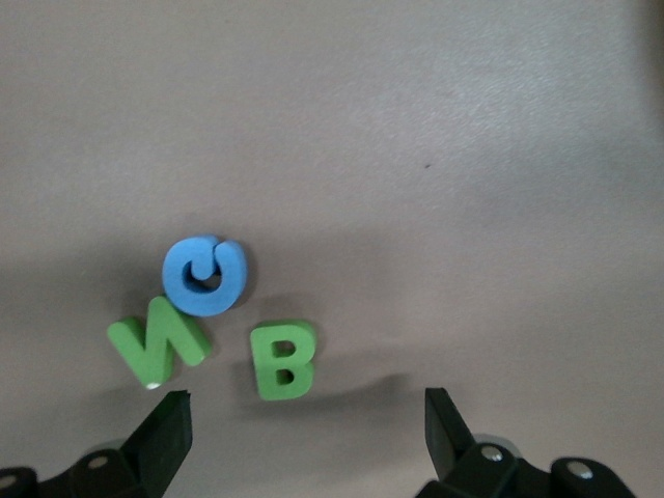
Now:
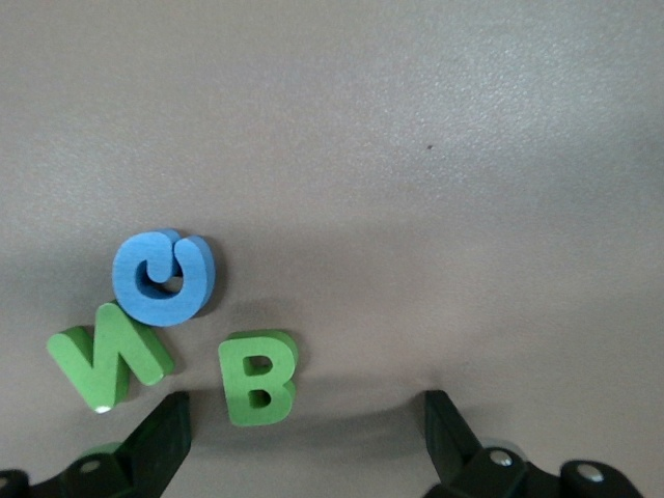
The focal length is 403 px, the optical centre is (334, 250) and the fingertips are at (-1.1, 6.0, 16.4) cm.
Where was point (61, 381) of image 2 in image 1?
[118, 362]
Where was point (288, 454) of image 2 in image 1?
[307, 423]
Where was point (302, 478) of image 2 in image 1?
[319, 445]
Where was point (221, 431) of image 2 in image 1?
[251, 404]
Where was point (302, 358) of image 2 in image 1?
[320, 343]
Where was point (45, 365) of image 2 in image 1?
[104, 349]
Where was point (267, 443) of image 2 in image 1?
[289, 413]
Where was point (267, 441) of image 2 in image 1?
[290, 411]
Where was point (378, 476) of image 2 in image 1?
[382, 442]
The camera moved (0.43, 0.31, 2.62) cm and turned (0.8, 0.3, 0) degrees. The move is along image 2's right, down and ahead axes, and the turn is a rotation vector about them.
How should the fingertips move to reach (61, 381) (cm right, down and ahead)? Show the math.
In image 1: (118, 362)
Lens distortion: small
Corrected for the turn = (118, 362) rotated by (-0.8, -0.3, 0) degrees = (114, 368)
Parallax in x = 114 − 61 = 53 px
Pixels from centre = 114 − 334 = -220 px
Depth = (focal length × move right − pixels from centre × move ahead) / parallax = (403 × 0.43 − (-220) × 2.62) / 53 = (173.29 − (-576.4)) / 53 = 749.69 / 53 = 14.1 cm
Right of the camera = (x − centre x) × depth / focal length = (61 − 334) × 14.1 / 403 = -9.6 cm
Down from the camera = (y − centre y) × depth / focal length = (381 − 250) × 14.1 / 403 = 4.6 cm
Offset = (right, down, depth) − fingertips = (-9.6, 4.6, 14.1) − (-1.1, 6.0, 16.4) = (-8.5, -1.4, -2.3) cm
Between the fingers? no
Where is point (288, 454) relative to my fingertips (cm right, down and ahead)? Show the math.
In image 1: (307, 423)
Lens distortion: small
Corrected for the turn = (307, 423) rotated by (-0.8, -0.3, 0) degrees = (305, 430)
Parallax in y = 430 − 454 = -24 px
Pixels from centre = 430 − 250 = 180 px
Depth = (focal length × move down − pixels from centre × move ahead) / parallax = (403 × 0.31 − 180 × 2.62) / (-24) = (124.93 − 471.6) / (-24) = -346.67 / (-24) = 14.4 cm
Right of the camera = (x − centre x) × depth / focal length = (288 − 334) × 14.4 / 403 = -1.6 cm
Down from the camera = (y − centre y) × depth / focal length = (454 − 250) × 14.4 / 403 = 7.3 cm
Offset = (right, down, depth) − fingertips = (-1.6, 7.3, 14.4) − (-1.1, 6.0, 16.4) = (-0.5, 1.3, -2.0) cm
Between the fingers? maybe
